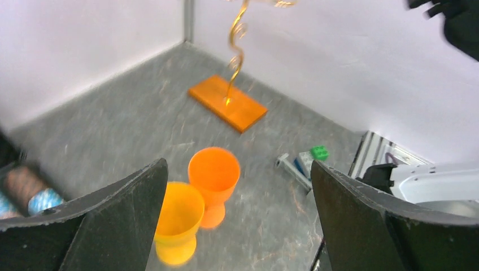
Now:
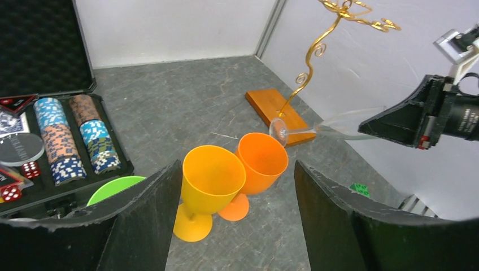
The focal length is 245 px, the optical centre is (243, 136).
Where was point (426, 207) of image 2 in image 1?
[381, 137]
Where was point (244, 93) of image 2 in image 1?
[187, 90]
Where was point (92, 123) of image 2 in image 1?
[39, 196]
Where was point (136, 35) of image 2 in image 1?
[48, 73]
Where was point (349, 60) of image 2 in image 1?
[276, 22]
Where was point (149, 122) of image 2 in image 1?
[100, 162]
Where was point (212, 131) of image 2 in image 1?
[167, 145]
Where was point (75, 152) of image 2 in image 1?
hidden
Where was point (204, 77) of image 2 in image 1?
[140, 88]
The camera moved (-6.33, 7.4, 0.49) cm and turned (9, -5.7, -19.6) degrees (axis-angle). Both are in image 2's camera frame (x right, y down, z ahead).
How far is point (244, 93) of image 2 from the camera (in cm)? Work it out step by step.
Same point in image 1: (187, 90)
Lens distortion: small
Corrected for the turn = (187, 90) rotated by (-9, 5.7, 19.6) degrees = (224, 117)
Shift in y = 117 - 93 = 24 px
Pixels from centre = 117 - 136 = -19 px
Depth = (focal length × move down - pixels from centre × move ahead) / shift = (245 × 7.4 - (-19) × 0.49) / 24 = (1813 - (-9.31)) / 24 = 1822.31 / 24 = 75.9 cm
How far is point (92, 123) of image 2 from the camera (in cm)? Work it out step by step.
Same point in image 1: (39, 196)
Lens distortion: small
Corrected for the turn = (39, 196) rotated by (-9, 5.7, 19.6) degrees = (58, 165)
Shift in y = 165 - 123 = 42 px
Pixels from centre = 165 - 136 = 29 px
Depth = (focal length × move down - pixels from centre × move ahead) / shift = (245 × 7.4 - 29 × 0.49) / 42 = (1813 - 14.21) / 42 = 1798.79 / 42 = 42.8 cm
